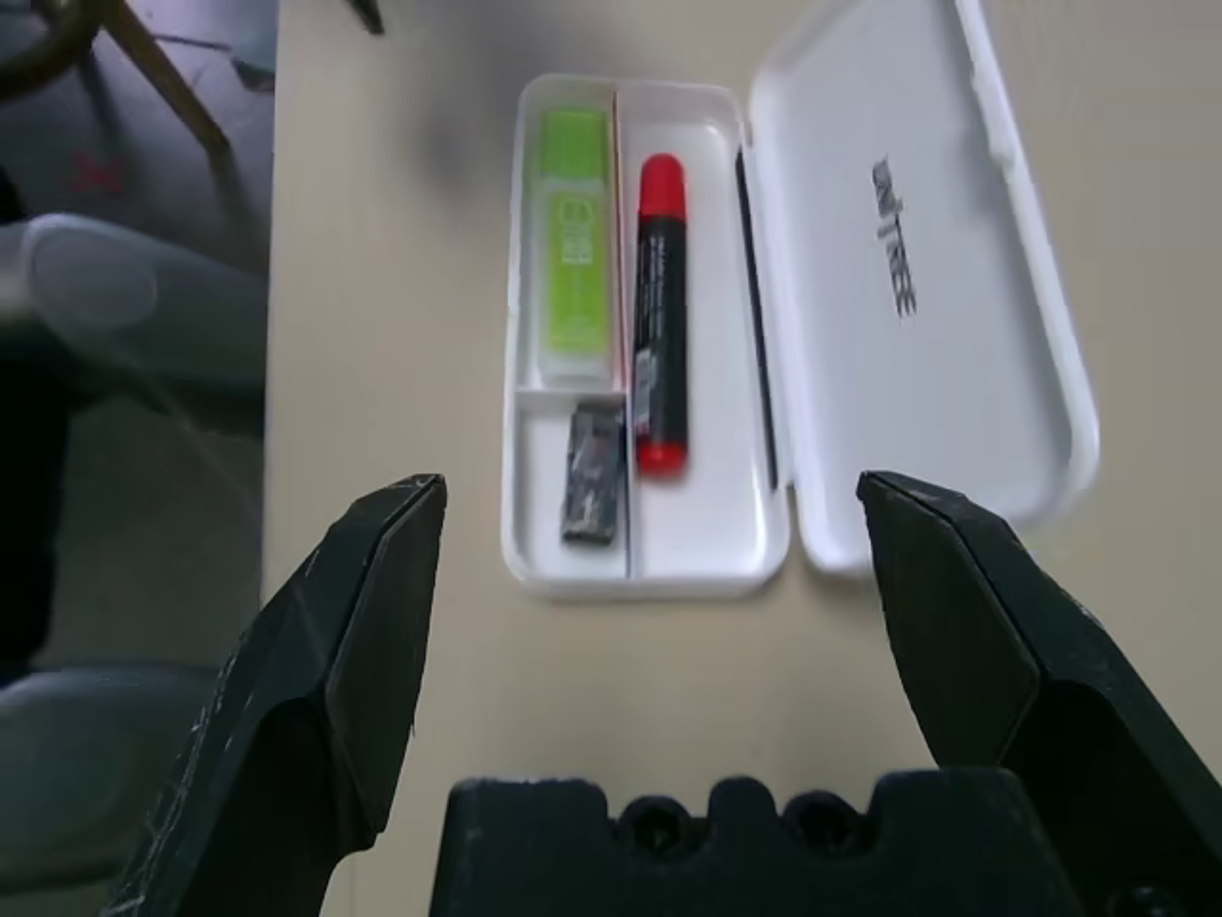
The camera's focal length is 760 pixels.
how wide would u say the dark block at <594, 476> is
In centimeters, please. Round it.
about 2 centimeters
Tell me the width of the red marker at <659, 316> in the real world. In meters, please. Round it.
about 0.02 meters
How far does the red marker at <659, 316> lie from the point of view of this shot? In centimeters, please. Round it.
about 26 centimeters
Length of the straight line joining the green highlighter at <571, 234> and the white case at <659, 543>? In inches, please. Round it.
about 5 inches
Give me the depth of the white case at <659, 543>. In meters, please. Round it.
about 0.24 meters
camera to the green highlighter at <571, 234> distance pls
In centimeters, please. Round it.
about 27 centimeters
